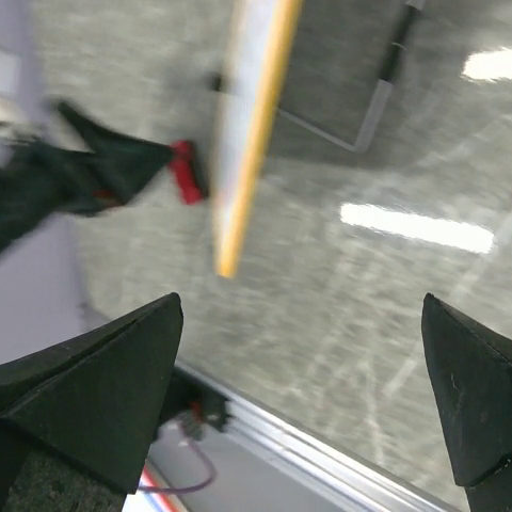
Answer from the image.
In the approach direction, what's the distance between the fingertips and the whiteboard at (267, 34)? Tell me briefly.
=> Around 14.6 cm forward.
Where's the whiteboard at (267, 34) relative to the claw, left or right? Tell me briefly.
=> From what I can see, left.
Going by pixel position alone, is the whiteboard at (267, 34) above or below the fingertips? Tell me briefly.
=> In the 2D image, the whiteboard at (267, 34) is above the fingertips.
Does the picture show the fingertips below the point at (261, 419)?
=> No.
